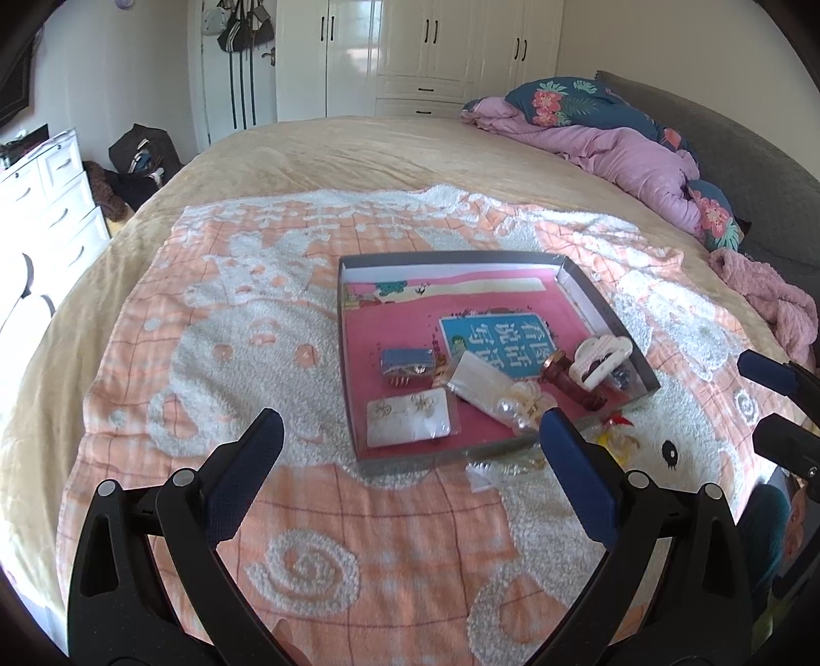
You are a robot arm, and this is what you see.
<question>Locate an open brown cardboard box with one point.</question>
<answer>no open brown cardboard box in this image</answer>
